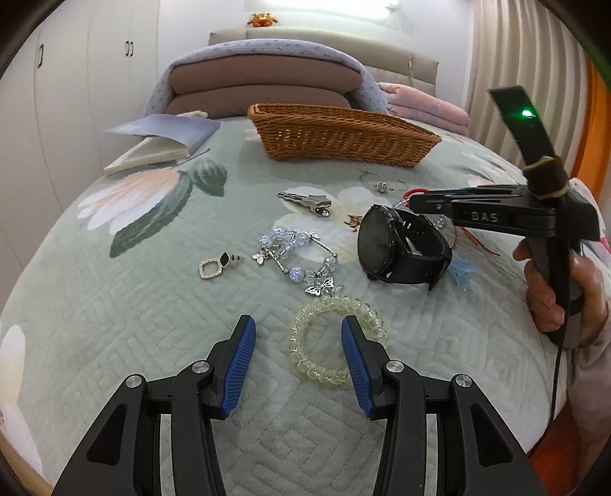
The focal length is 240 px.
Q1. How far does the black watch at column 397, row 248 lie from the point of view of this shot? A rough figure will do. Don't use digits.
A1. one hundred twenty-five millimetres

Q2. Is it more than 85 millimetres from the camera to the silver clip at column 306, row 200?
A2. yes

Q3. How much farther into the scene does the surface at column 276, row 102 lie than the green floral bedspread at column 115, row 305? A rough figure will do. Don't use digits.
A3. four hundred ninety-three millimetres

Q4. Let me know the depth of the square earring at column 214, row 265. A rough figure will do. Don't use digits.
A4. one hundred forty-seven millimetres

